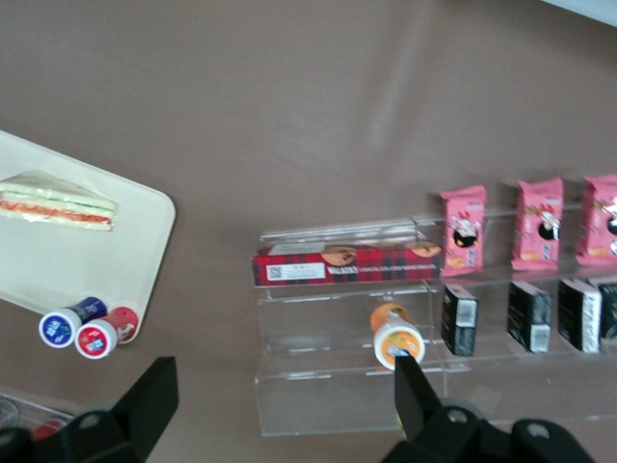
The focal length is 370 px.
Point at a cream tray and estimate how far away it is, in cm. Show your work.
Location: (40, 265)
Endpoints: (10, 218), (159, 265)
Span in pixels = √((159 - 10)² + (265 - 218)²) = 156 px
Actual span ≈ 26.4 cm
Distance = focal length · actual span / span in pixels = 370 · 26.4 / 156 = 62.6 cm
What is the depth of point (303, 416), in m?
0.472
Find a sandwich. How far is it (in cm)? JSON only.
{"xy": [56, 203], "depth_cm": 53.3}
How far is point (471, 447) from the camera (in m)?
0.086
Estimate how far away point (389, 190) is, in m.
0.564
